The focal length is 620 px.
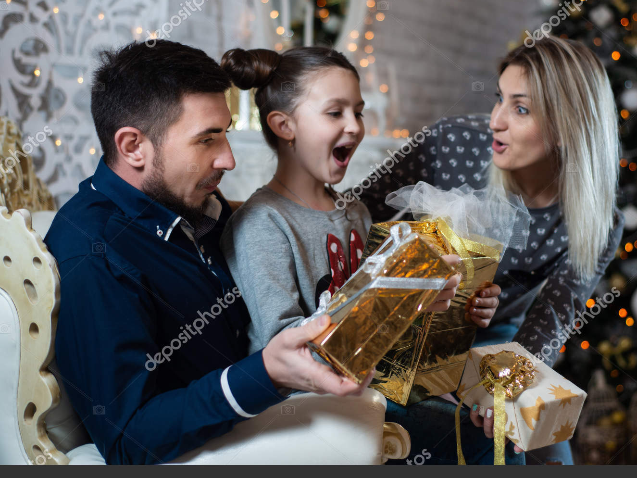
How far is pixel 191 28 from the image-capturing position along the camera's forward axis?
2782mm

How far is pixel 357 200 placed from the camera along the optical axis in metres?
1.62

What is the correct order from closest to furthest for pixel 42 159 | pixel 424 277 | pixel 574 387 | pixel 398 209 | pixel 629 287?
pixel 424 277 → pixel 574 387 → pixel 398 209 → pixel 42 159 → pixel 629 287

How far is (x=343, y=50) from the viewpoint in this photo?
340 centimetres

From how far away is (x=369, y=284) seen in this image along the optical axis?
3.16 feet

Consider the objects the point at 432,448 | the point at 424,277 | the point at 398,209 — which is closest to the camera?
the point at 424,277

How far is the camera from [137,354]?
3.39ft

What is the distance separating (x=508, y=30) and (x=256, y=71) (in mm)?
3909

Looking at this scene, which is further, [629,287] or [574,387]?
[629,287]

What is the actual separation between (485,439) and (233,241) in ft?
2.40

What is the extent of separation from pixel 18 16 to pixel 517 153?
1565 millimetres

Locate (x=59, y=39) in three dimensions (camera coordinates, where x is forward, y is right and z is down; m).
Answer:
(2.11, -0.87, -0.67)

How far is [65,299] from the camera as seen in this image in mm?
1074

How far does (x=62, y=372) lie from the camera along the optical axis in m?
1.11

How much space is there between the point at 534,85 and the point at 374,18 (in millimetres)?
2250

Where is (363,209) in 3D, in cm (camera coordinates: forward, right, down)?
(159, 12, -8)

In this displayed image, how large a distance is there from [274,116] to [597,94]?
84 centimetres

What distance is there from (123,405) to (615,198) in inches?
53.9

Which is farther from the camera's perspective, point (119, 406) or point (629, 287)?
point (629, 287)

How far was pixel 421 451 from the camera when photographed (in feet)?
4.54

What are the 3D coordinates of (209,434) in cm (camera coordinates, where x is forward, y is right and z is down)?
(104, -18, 33)

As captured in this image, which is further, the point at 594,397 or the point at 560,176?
the point at 594,397

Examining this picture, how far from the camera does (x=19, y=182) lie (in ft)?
4.88
